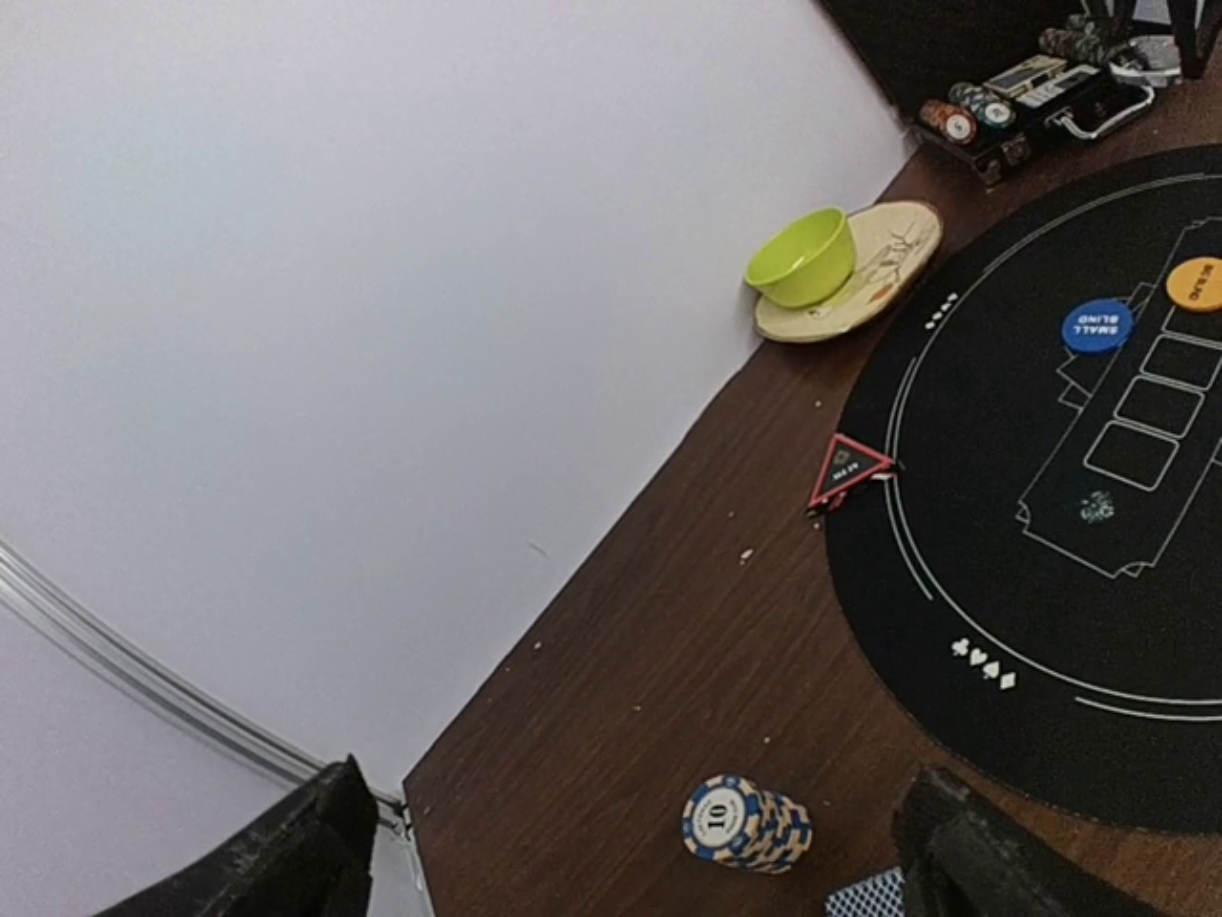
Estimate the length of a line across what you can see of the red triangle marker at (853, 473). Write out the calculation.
True span ~ 4.4 cm
Edges: (837, 507), (867, 447)
Apparent span = sqrt((867 - 837)**2 + (507 - 447)**2) = 67 px
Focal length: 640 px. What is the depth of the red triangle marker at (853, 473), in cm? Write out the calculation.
Distance = focal length * true span / apparent span = 640 * 4.4 / 67 = 42.0 cm
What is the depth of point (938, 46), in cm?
57.5
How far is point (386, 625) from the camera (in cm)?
52.6
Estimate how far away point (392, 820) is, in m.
0.521
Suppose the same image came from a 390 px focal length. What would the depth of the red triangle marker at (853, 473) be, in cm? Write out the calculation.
Distance = focal length * true span / apparent span = 390 * 4.4 / 67 = 25.6 cm
